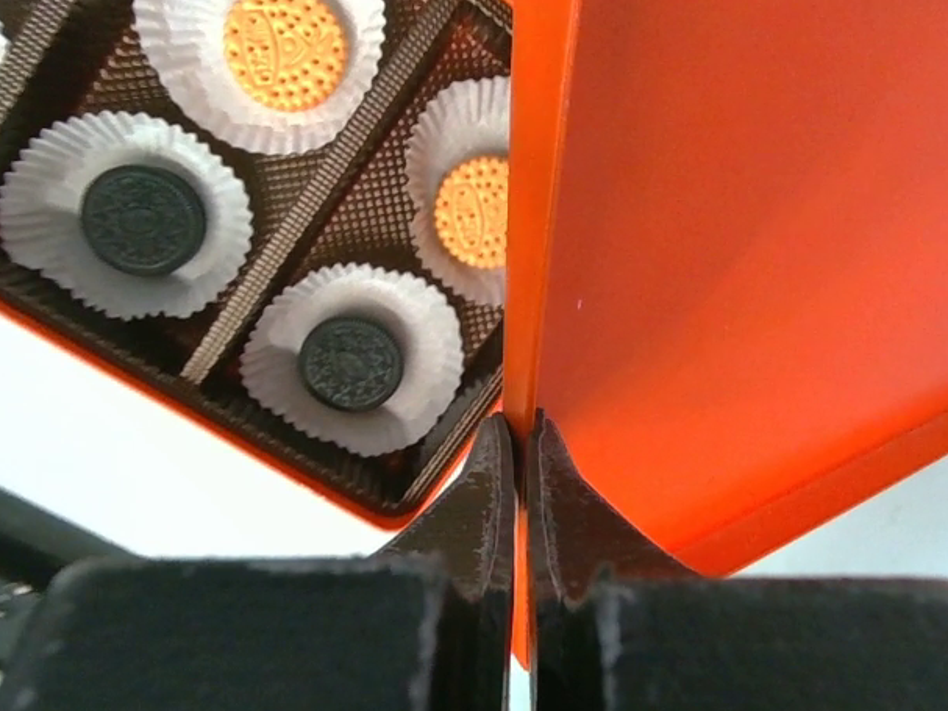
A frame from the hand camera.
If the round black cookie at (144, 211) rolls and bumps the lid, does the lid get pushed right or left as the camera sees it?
right
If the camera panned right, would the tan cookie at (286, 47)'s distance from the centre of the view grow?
yes
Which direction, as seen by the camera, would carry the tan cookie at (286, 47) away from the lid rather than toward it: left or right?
left
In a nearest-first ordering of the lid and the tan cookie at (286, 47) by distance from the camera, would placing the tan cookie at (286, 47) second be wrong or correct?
correct
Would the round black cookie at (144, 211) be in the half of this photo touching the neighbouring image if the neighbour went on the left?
yes
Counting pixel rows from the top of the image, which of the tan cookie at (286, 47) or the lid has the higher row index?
the lid
